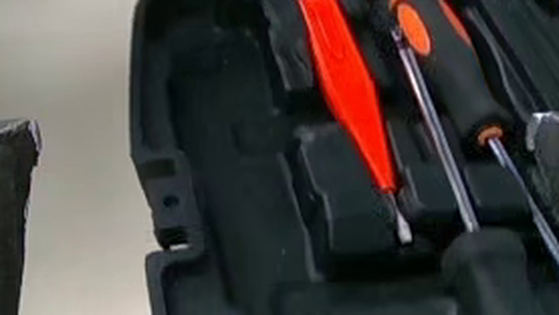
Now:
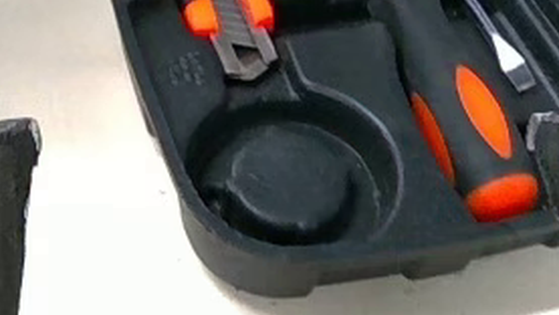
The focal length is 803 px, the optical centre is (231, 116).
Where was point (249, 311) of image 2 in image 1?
out of view
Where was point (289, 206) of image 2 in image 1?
out of view
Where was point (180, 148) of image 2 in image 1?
out of view
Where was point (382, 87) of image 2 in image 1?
out of view
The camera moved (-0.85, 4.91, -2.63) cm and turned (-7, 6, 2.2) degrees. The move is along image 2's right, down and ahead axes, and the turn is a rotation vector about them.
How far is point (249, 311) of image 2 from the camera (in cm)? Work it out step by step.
Match in image 1: out of view, so can't triangulate
Depth: about 21.1 cm
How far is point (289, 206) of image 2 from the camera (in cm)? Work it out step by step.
Match in image 1: out of view, so can't triangulate
Depth: about 21.0 cm
